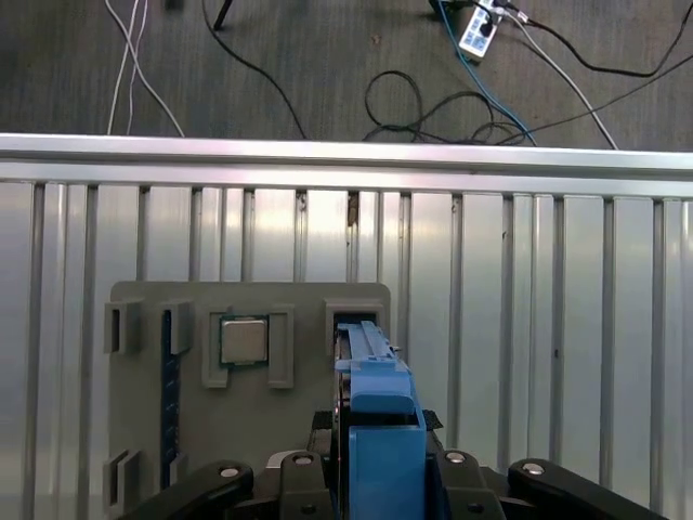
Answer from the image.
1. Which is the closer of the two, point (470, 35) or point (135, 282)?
point (135, 282)
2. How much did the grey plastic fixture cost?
Can't tell from the photo.
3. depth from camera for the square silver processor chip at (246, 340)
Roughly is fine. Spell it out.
three hundred eight millimetres
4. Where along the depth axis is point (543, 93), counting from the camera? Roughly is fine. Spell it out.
one thousand one hundred ninety-six millimetres
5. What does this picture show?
A blue and black robot gripper is over a grey plastic fixture on a ridged metal surface, with loose cables on the floor beyond it.
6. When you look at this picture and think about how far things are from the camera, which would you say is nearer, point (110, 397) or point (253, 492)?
point (253, 492)
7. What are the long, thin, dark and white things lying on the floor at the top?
They are cables.
